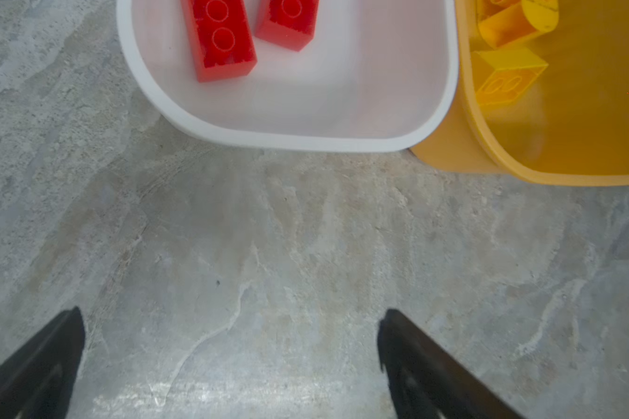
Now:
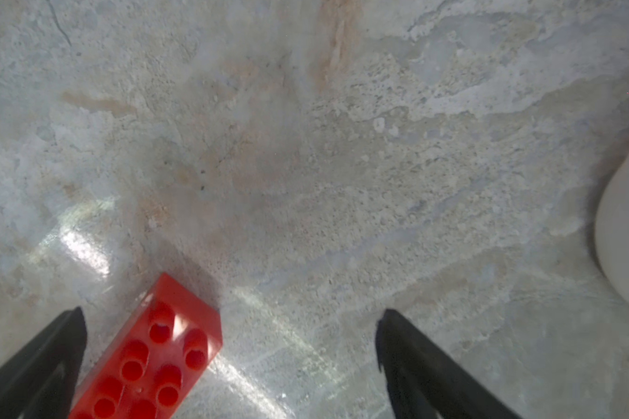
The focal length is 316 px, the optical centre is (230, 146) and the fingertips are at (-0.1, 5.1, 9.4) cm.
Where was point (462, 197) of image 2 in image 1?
[43, 152]
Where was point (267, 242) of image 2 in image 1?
out of view
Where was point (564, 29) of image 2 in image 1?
out of view
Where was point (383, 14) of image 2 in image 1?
out of view
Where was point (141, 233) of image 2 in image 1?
out of view
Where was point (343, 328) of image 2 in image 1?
out of view
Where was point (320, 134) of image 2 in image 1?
out of view
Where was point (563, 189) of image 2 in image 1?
[128, 94]
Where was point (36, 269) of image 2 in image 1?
out of view
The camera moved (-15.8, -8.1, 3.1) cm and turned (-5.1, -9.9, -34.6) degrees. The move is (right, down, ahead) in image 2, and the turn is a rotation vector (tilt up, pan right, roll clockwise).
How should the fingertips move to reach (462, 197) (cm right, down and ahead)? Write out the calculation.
Match in image 1: (43, 152)
Lens distortion: small
With the camera's turn undone = (43, 152) rotated by (5.1, 9.9, 34.6) degrees = (140, 40)
Shift in x = 140 - 462 = -322 px
Pixels from centre = 140 - 230 = -90 px
Depth = (focal length * move right - pixels from centre * move ahead) / shift = (316 * (-15.8) - (-90) * 3.1) / (-322) = (-4992.8 - (-279)) / (-322) = -4713.8 / (-322) = 14.6 cm
Right of the camera ≈ 10.8 cm
Down from the camera ≈ 2.2 cm
From the fingertips = (right, down, depth) - fingertips = (10.8, 2.2, 14.6) - (-0.1, 5.1, 9.4) = (10.9, -2.9, 5.2) cm
Between the fingers? no
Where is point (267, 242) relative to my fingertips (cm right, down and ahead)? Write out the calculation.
Match in image 1: out of view, so can't triangulate
Depth ≈ 13.8 cm
Right of the camera ≈ 1.6 cm
Down from the camera ≈ 3.9 cm
From the fingertips = (right, down, depth) - fingertips = (1.6, 3.9, 13.8) - (-0.1, 5.1, 9.4) = (1.7, -1.2, 4.4) cm
Between the fingers? no
